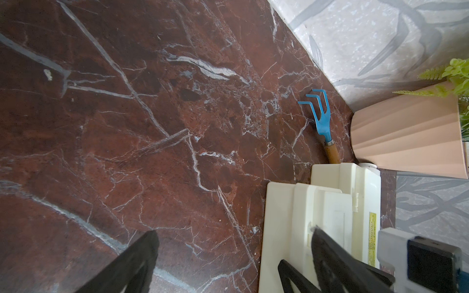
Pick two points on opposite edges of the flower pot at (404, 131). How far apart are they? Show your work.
True span ≈ 16.3 cm
Opposite edges: (409, 95), (409, 171)
Span in the image = 171 - 95 = 76 px
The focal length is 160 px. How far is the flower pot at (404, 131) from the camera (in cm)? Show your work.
Depth = focal length × true span / span in the image = 160 × 16.3 / 76 = 34.3 cm
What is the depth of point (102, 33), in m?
0.159
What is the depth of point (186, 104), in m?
0.203
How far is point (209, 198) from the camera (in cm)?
21.1
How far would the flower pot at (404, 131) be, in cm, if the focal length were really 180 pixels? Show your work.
Depth = focal length × true span / span in the image = 180 × 16.3 / 76 = 38.6 cm
